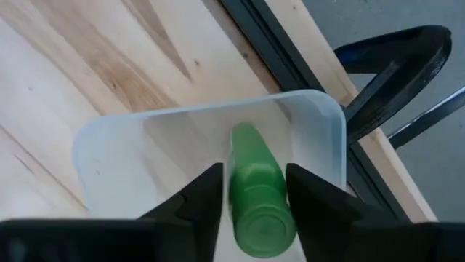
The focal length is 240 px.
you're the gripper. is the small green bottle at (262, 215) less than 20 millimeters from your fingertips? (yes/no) no
